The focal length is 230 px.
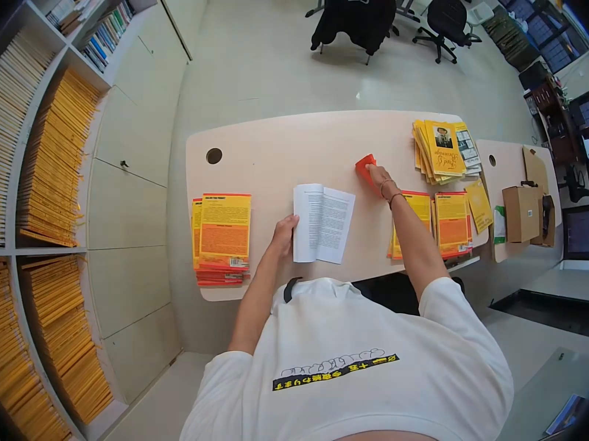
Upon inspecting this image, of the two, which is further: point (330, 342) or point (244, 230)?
point (244, 230)

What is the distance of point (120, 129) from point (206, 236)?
1315 millimetres

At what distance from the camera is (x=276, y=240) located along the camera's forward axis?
2.000 feet

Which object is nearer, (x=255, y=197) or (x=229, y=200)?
(x=229, y=200)

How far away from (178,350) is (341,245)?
1432 millimetres

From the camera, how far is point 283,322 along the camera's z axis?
1.249ft

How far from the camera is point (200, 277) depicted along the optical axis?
67.4 centimetres

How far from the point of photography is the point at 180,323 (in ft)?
4.628

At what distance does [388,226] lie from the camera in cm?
71.2

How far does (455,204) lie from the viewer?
71.2 cm

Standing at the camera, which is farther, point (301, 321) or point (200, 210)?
point (200, 210)

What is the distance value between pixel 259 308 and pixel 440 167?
737 millimetres

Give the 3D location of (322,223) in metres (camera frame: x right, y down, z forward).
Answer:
(0.085, 0.009, 0.700)

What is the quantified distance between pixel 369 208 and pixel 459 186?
437mm

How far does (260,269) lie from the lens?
0.550 metres

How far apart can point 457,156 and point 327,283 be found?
2.200 feet

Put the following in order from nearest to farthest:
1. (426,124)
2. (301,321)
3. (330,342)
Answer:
(330,342) → (301,321) → (426,124)

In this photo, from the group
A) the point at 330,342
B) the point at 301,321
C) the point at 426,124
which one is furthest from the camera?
the point at 426,124

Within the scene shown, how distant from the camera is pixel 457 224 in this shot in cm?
69.8

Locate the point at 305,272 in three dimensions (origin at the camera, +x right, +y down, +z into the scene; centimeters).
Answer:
(3.7, 17.1, 73.0)

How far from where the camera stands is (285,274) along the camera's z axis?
0.720 m

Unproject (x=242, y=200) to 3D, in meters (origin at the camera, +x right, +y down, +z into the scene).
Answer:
(-0.159, -0.062, 0.673)

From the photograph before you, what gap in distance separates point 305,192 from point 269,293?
0.319 meters
